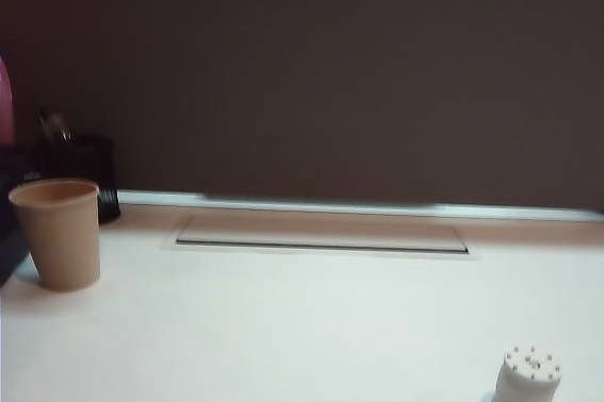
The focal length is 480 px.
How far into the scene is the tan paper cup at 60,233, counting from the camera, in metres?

0.452 m.

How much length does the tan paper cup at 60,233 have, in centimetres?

11.3 cm.

